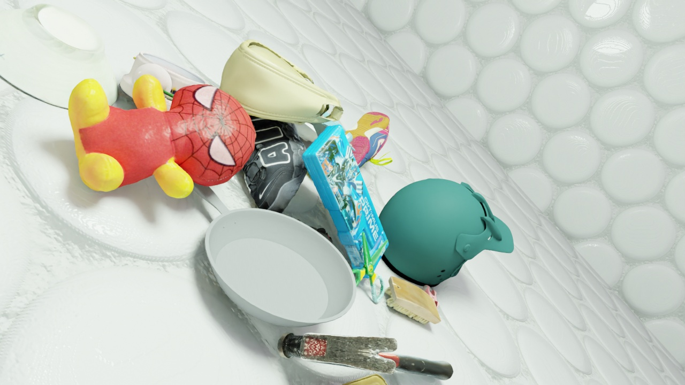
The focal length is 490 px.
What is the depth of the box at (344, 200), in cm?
81.0
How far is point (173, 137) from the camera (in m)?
0.535
